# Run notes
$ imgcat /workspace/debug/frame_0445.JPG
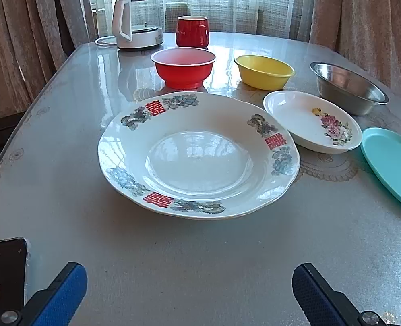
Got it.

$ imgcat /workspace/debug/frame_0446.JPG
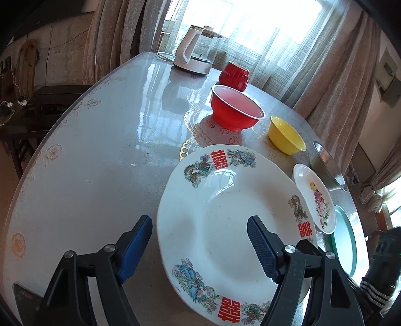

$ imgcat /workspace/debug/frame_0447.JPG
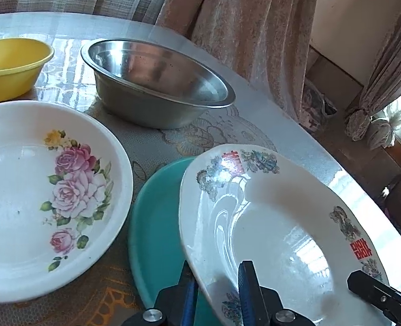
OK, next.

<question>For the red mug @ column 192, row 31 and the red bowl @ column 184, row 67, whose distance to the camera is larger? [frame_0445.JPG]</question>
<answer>The red mug, I'd say.</answer>
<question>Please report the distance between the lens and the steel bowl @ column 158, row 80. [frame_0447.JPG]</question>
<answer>Maybe 0.301 m.</answer>
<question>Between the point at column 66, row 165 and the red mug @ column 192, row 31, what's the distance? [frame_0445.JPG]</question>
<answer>Straight line: 0.493 m.</answer>
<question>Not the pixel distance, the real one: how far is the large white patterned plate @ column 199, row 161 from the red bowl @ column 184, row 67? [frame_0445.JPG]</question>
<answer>Roughly 0.185 m in a straight line.</answer>
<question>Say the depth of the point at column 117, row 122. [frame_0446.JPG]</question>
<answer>Its depth is about 0.191 m.</answer>
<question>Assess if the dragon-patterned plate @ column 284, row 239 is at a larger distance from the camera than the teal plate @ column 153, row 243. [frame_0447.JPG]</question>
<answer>yes</answer>
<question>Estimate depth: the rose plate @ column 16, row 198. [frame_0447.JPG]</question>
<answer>Around 0.127 m.</answer>
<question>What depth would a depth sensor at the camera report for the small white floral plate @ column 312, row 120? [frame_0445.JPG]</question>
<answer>Its depth is about 0.363 m.</answer>
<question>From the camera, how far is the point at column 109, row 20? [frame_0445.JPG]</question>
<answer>About 0.910 m.</answer>
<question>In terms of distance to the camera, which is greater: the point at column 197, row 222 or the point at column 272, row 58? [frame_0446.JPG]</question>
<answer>The point at column 272, row 58, it's more distant.</answer>
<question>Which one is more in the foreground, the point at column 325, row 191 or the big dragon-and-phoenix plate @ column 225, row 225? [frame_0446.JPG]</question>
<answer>The big dragon-and-phoenix plate @ column 225, row 225 is nearer.</answer>
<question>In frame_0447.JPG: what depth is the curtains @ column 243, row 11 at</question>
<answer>That's 0.847 m.</answer>
